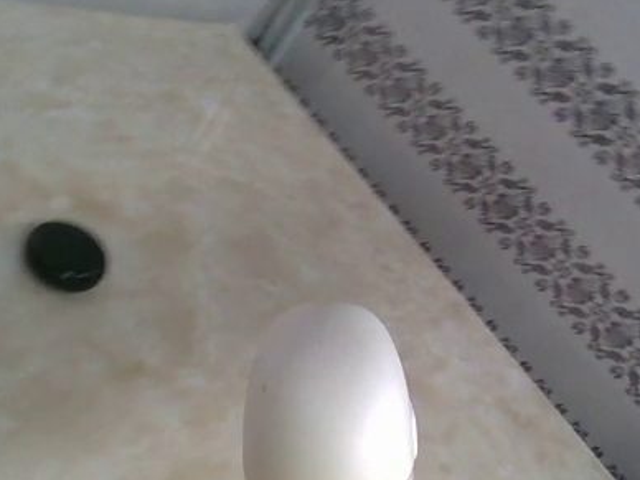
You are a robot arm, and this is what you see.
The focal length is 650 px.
Report the depth value at the point at (347, 360).
1: 6.0 inches 2: 12.0 inches 3: 3.0 inches 4: 24.0 inches
3
distance from camera to the point at (484, 381)?
1: 34.1 inches 2: 15.7 inches 3: 23.1 inches
3
From where this photo was taken, how far away is the point at (192, 367)?
1: 31.9 inches 2: 16.0 inches
2
